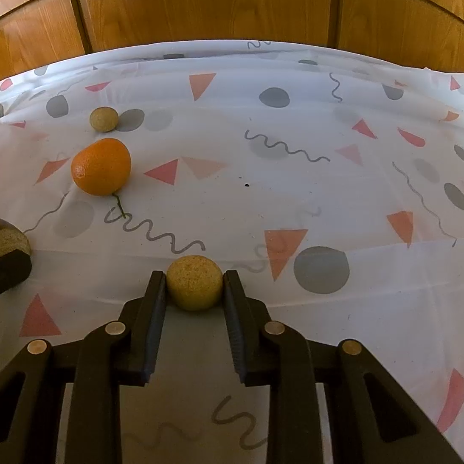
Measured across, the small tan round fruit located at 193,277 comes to 2.4 centimeters.
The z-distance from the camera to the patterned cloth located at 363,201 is 14.4 centimeters.
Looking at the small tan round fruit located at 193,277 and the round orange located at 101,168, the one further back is the round orange.
